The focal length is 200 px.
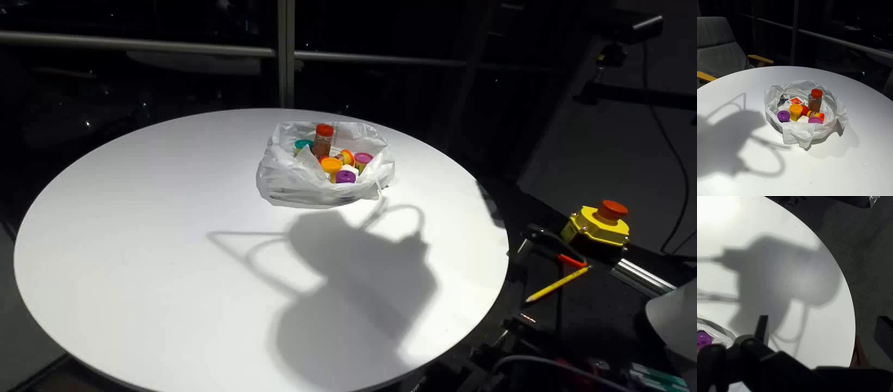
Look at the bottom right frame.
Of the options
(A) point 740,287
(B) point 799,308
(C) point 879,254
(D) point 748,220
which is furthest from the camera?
(C) point 879,254

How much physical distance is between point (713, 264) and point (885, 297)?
1665 mm

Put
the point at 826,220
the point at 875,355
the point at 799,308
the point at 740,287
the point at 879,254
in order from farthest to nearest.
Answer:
the point at 875,355 → the point at 879,254 → the point at 826,220 → the point at 799,308 → the point at 740,287

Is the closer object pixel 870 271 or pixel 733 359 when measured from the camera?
pixel 733 359

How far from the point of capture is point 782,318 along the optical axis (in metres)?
0.573

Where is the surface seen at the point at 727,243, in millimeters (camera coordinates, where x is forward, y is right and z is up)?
(463, -159, 119)

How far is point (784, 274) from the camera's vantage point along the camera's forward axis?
1.747 feet

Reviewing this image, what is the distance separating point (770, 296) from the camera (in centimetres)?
54.0

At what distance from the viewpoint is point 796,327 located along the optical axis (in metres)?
0.597

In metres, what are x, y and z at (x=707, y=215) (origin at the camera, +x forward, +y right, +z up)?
(0.432, -0.192, 0.172)

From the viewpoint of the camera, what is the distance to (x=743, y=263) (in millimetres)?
489

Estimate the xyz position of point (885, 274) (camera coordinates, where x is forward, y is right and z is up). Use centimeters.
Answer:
(171.9, 75.2, 16.6)

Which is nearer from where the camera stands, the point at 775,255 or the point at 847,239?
the point at 775,255

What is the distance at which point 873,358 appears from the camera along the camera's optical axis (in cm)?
201.8

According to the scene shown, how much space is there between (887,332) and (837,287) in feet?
1.496

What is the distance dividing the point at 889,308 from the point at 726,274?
1.721 metres

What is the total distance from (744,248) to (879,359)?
1.996 metres

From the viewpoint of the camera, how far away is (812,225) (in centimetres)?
142.0

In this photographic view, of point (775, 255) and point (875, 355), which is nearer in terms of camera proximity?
point (775, 255)

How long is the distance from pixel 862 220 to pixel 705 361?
162.4 centimetres

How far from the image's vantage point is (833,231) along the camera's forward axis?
4.843 ft

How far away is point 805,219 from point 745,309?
3.442 feet

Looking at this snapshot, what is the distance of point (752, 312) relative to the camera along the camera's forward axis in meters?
0.538
